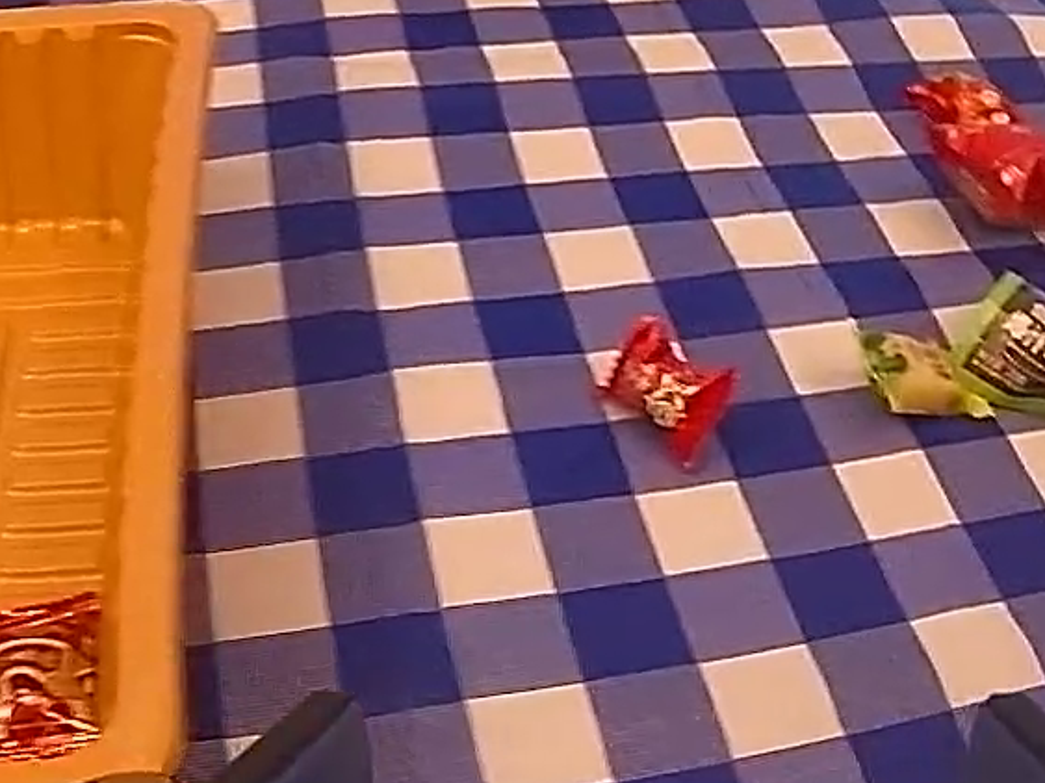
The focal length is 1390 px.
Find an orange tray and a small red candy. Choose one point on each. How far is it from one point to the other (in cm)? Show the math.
Orange tray: pixel (156, 249), depth ≈ 31.5 cm
Small red candy: pixel (667, 388), depth ≈ 36.9 cm
Offset in the image plane ≈ 12.7 cm
Depth offset = 36.9 − 31.5 = 5.4 cm
Straight-line distance = √(offset in the image plane² + depth offset²) = √(12.7² + 5.4²) = 13.8 cm
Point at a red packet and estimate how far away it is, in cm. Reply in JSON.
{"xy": [1001, 151], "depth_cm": 44.6}
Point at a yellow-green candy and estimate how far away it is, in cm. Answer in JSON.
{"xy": [927, 370], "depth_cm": 39.2}
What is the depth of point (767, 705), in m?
0.32
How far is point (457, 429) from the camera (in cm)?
37.3
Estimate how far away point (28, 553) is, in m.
0.32
